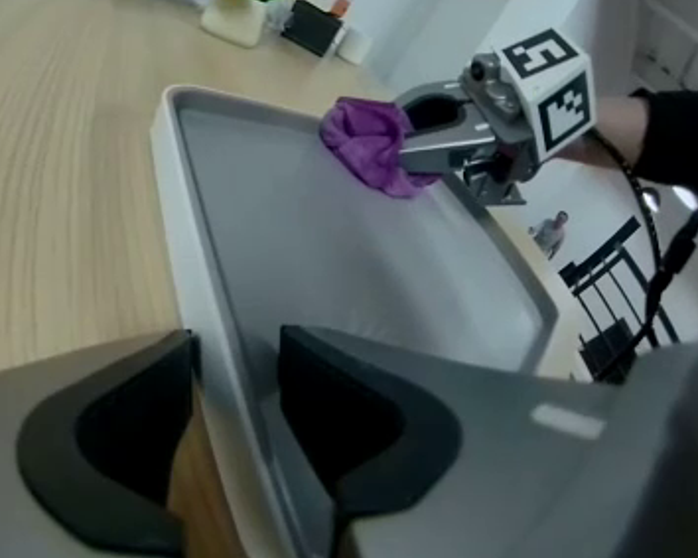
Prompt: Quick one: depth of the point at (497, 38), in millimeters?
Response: The point at (497, 38) sits about 892 mm away.

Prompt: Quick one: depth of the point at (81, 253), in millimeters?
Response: The point at (81, 253) sits about 90 mm away.

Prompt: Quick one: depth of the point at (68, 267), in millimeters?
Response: The point at (68, 267) sits about 84 mm away.

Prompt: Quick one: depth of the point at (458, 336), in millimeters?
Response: The point at (458, 336) sits about 196 mm away.

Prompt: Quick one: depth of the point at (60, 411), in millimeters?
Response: The point at (60, 411) sits about 41 mm away.

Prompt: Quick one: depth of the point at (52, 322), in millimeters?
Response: The point at (52, 322) sits about 74 mm away.

